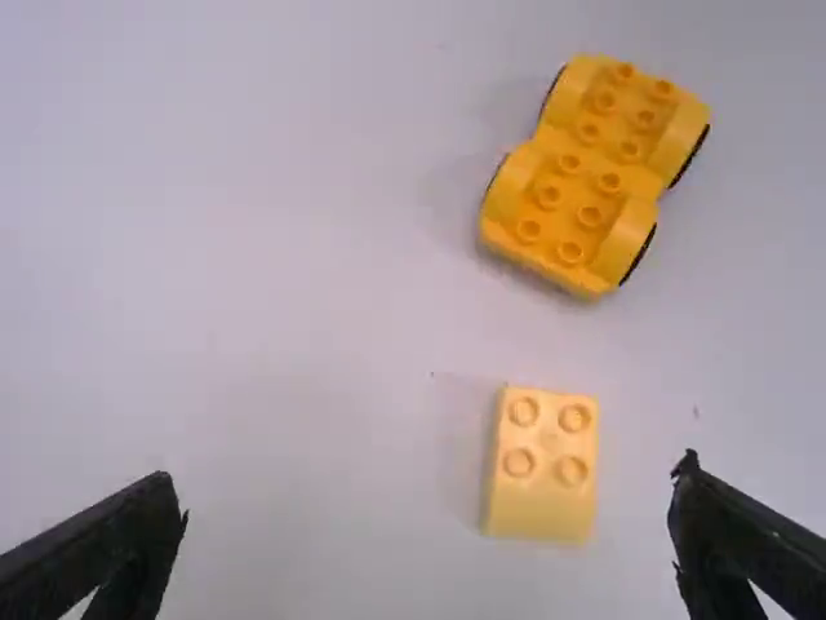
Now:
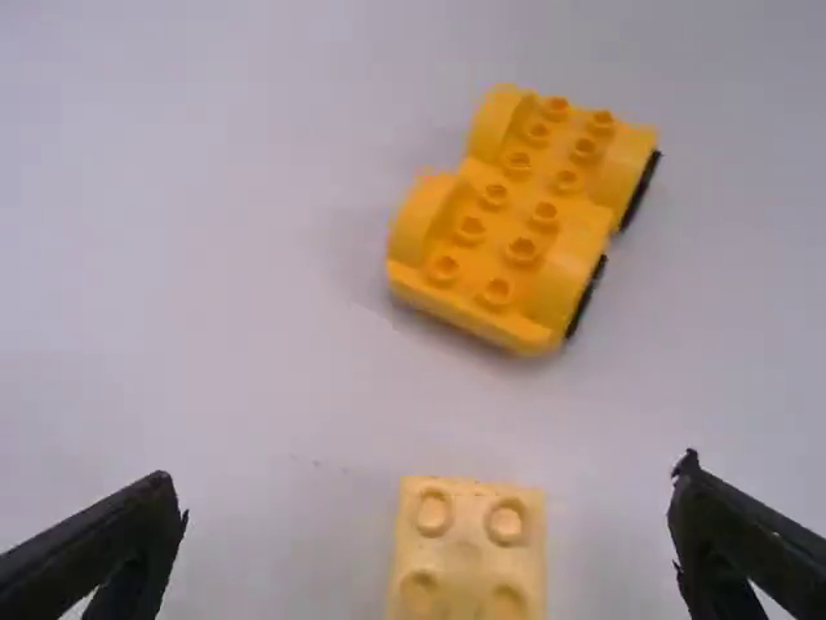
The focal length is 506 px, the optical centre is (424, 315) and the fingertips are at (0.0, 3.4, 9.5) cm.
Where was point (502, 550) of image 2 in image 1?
[571, 435]
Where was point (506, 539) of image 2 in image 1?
[574, 428]
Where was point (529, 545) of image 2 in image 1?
[588, 432]
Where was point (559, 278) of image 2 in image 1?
[619, 244]
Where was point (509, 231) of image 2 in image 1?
[580, 198]
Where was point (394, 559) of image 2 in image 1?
[499, 441]
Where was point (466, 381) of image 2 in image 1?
[539, 314]
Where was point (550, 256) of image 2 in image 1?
[613, 228]
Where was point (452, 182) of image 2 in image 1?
[538, 158]
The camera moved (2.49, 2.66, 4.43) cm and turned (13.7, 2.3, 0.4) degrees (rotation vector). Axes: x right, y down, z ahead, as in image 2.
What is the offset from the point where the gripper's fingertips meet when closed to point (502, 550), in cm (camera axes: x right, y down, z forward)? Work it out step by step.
In image 1: (571, 435)
Lens distortion: small
Without the rotation = (571, 435) rotated by (-13.7, -2.3, -0.4) degrees = (563, 570)
Parallax in x = 563 - 502 = 61 px
Pixels from centre = 563 - 424 = 139 px
Depth = (focal length * move right - pixels from centre * move ahead) / parallax = (506 * 2.49 - 139 * 4.43) / 61 = (1259.94 - 615.77) / 61 = 644.17 / 61 = 10.6 cm
Right of the camera = (x - centre x) * depth / focal length = (502 - 424) * 10.6 / 506 = 1.6 cm
Down from the camera = (y - centre y) * depth / focal length = (550 - 315) * 10.6 / 506 = 4.9 cm
From the fingertips = (right, down, depth) - fingertips = (1.6, 4.9, 10.6) - (0.0, 3.4, 9.5) = (1.6, 1.5, 1.1) cm
Between the fingers? no
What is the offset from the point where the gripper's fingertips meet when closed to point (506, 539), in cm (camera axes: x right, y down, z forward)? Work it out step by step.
In image 1: (574, 428)
Lens distortion: small
Without the rotation = (574, 428) rotated by (-13.7, -2.3, -0.4) degrees = (565, 562)
Parallax in x = 565 - 506 = 59 px
Pixels from centre = 565 - 424 = 141 px
Depth = (focal length * move right - pixels from centre * move ahead) / parallax = (506 * 2.49 - 141 * 4.43) / 59 = (1259.94 - 624.63) / 59 = 635.31 / 59 = 10.8 cm
Right of the camera = (x - centre x) * depth / focal length = (506 - 424) * 10.8 / 506 = 1.8 cm
Down from the camera = (y - centre y) * depth / focal length = (539 - 315) * 10.8 / 506 = 4.8 cm
From the fingertips = (right, down, depth) - fingertips = (1.8, 4.8, 10.8) - (0.0, 3.4, 9.5) = (1.8, 1.4, 1.3) cm
Between the fingers? no
